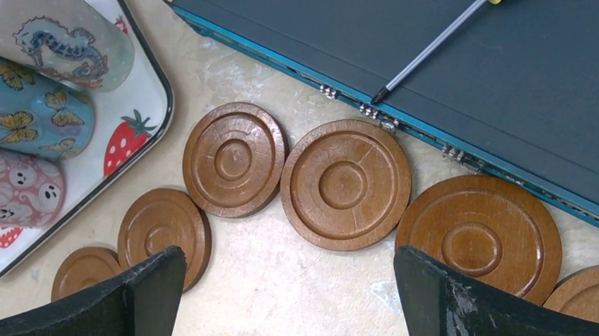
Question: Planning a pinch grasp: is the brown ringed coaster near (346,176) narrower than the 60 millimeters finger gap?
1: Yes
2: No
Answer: 2

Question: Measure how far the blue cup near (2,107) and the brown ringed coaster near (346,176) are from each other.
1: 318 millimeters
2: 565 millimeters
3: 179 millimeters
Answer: 1

